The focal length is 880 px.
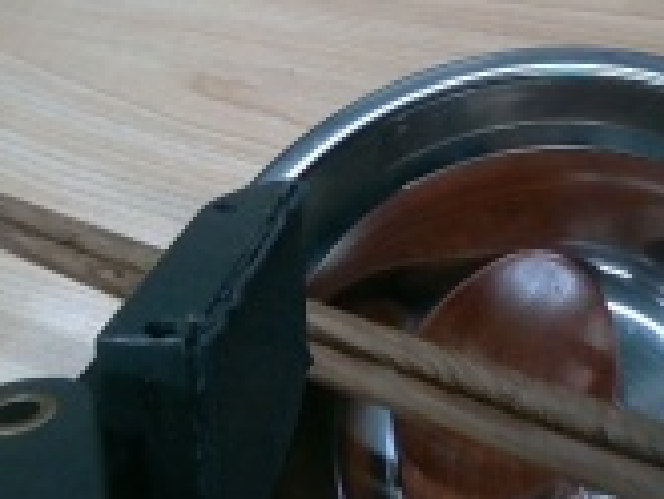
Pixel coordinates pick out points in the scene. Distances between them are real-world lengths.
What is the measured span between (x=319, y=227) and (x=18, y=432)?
11.1 centimetres

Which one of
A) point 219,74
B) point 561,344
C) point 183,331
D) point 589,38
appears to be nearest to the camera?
point 183,331

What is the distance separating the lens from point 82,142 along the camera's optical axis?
0.259 m

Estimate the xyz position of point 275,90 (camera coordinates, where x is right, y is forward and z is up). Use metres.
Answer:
(-0.015, 0.251, 0.045)

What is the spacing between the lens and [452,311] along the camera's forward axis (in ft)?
0.594

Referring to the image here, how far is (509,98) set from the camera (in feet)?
0.566

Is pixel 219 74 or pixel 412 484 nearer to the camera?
pixel 412 484

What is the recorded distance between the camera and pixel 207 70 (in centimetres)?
26.2

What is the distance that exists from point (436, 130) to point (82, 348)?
0.105 m

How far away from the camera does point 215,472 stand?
0.074 metres

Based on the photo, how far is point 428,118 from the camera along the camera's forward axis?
0.573 ft

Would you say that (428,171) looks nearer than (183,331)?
No

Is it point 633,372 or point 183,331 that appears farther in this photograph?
point 633,372

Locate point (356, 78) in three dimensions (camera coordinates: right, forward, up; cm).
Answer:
(0.7, 24.6, 4.8)

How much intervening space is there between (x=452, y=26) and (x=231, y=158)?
0.073 metres

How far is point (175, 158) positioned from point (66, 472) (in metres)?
0.189

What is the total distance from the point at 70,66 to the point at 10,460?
0.229m

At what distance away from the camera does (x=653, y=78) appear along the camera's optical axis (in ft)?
0.526

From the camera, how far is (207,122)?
0.824 feet

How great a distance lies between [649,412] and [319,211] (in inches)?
3.10

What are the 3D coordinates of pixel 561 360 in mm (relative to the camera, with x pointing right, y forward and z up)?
(45, 170, -22)

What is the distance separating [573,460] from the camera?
0.358 ft

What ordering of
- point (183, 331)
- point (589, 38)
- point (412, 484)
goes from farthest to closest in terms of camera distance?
point (589, 38) > point (412, 484) > point (183, 331)
